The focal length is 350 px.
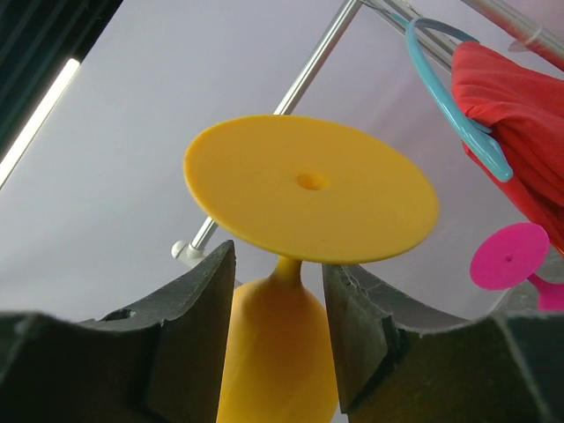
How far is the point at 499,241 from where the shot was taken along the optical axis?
13.08 inches

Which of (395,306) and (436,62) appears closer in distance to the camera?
(395,306)

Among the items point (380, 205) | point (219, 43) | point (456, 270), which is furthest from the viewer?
point (456, 270)

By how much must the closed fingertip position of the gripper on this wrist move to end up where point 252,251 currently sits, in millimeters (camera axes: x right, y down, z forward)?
(-59, 63, 562)

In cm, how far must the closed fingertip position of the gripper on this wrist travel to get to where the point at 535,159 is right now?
27.6

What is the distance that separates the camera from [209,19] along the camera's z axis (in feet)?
2.158

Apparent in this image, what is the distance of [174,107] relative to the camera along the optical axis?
0.676 meters

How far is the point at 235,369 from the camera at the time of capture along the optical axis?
122mm

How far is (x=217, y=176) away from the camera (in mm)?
91

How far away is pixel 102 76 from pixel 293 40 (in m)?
0.379

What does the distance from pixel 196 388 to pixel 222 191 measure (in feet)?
0.158

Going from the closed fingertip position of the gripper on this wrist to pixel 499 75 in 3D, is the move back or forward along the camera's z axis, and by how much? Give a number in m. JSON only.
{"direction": "forward", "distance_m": 0.214}

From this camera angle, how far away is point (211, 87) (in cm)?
67.4

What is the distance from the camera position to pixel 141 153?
0.684 metres

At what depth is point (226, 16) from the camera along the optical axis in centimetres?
65.8

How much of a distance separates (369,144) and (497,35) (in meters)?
0.615

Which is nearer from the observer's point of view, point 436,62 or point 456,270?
point 436,62

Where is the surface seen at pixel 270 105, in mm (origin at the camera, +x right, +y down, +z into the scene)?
(-21, -213, 683)

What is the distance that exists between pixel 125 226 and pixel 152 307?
0.687 meters

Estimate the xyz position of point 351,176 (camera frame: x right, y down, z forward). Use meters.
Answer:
(0.021, -0.011, 0.102)

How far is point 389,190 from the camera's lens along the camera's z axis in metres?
0.099

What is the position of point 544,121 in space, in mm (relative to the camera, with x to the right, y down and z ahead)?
(210, -73, 272)

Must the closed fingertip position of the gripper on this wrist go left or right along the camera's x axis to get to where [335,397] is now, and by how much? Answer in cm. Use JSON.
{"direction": "right", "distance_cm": 2.2}

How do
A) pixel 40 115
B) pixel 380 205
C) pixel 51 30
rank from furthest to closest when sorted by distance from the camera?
1. pixel 40 115
2. pixel 51 30
3. pixel 380 205

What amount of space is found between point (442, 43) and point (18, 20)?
232.8cm

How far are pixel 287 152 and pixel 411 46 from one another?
28.3cm
